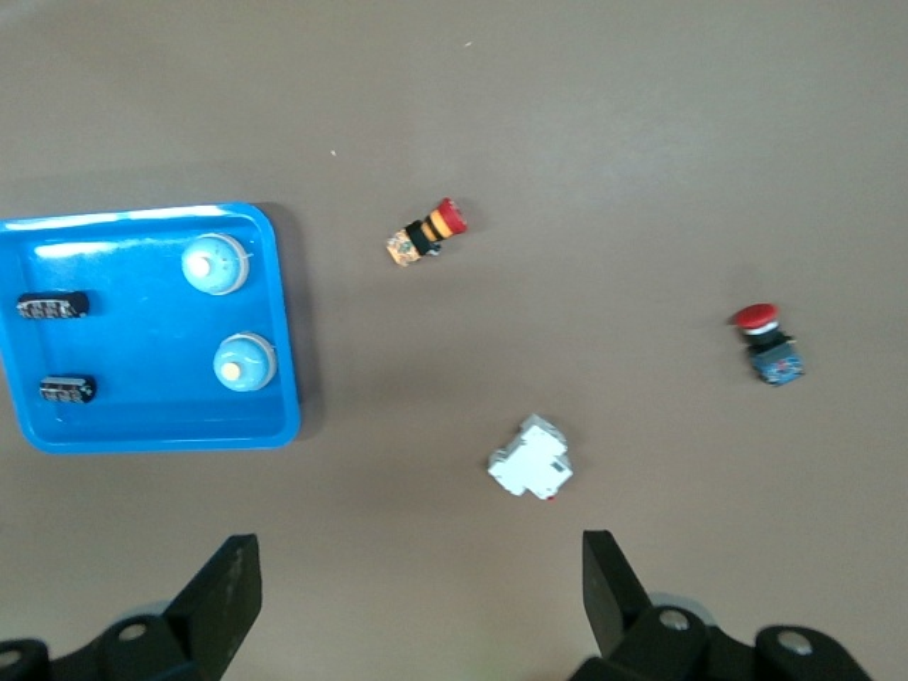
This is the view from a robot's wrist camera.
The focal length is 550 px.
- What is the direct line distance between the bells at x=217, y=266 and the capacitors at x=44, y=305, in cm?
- 20.7 centimeters.
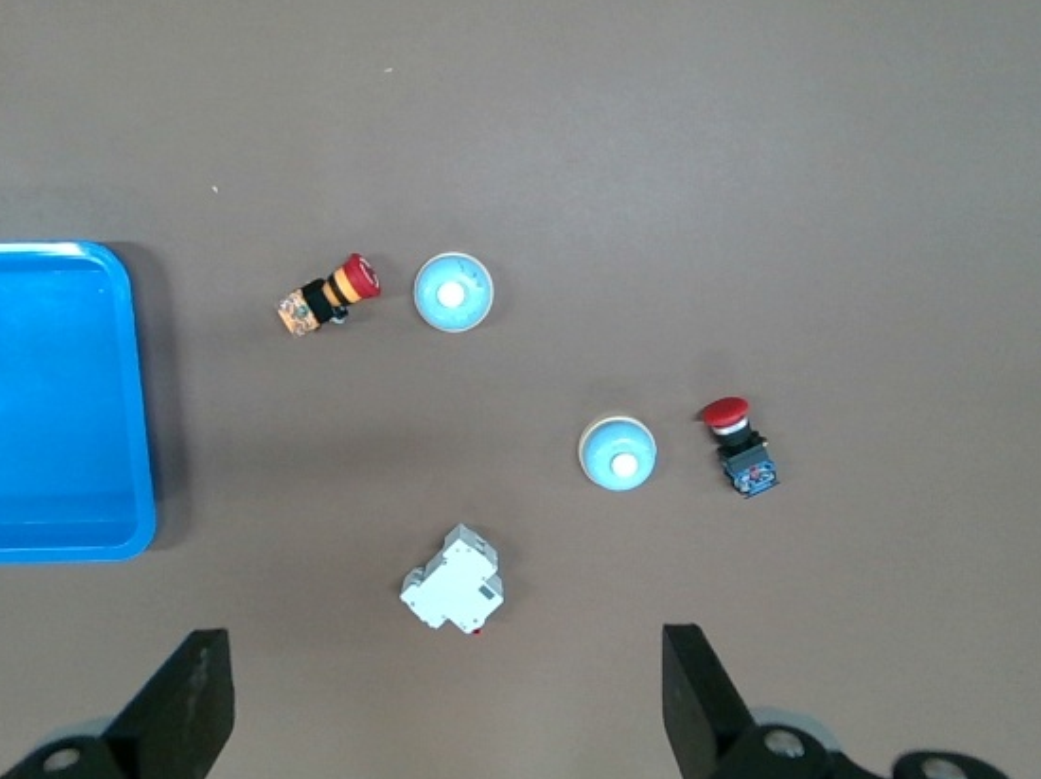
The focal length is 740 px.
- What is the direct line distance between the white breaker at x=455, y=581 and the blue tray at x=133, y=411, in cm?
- 29.2 centimeters.
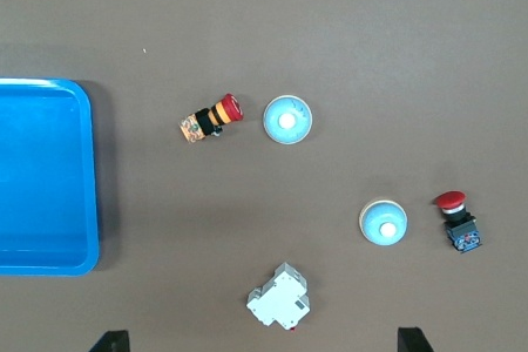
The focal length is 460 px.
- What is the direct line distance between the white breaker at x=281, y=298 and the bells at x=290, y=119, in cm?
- 24.1 centimeters.
